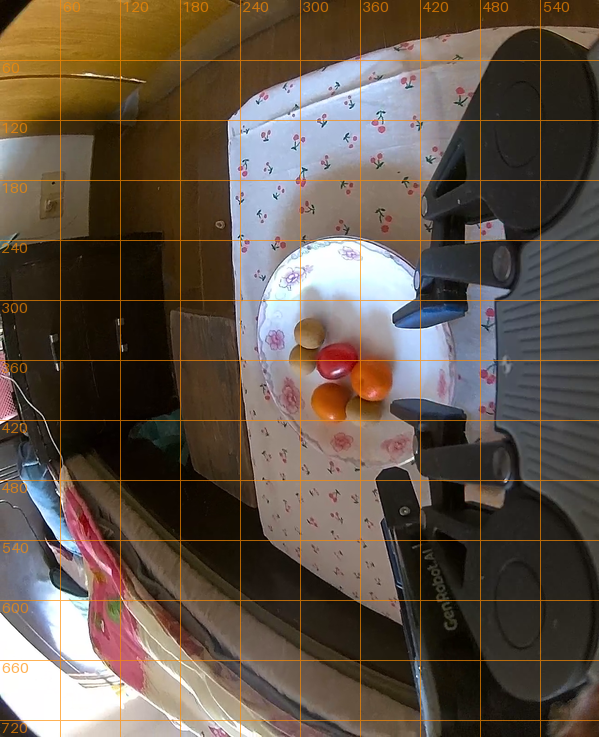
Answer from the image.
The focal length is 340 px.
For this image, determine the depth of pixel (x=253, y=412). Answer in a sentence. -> In camera coordinates, pixel (x=253, y=412) has a depth of 39.6 centimeters.
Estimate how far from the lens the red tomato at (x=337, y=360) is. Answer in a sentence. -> The red tomato at (x=337, y=360) lies at roughly 27.0 centimeters from the camera.
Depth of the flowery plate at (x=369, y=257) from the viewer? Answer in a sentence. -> The flowery plate at (x=369, y=257) appears at a camera distance of 23.1 centimeters.
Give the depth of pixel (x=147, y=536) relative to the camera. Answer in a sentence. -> Relative to the camera, pixel (x=147, y=536) sits at a depth of 50.8 centimeters.
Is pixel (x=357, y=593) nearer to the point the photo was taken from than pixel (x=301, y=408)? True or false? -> false
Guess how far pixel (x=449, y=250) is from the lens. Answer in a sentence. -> Pixel (x=449, y=250) appears at a camera distance of 7.6 centimeters.
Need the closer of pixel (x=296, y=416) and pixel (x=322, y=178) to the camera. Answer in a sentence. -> Weighing pixel (x=296, y=416) against pixel (x=322, y=178) for camera distance, the nearer is pixel (x=322, y=178).
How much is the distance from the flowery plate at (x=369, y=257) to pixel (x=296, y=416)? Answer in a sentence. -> The estimated distance from pixel (x=296, y=416) to the flowery plate at (x=369, y=257) is 16.0 centimeters.
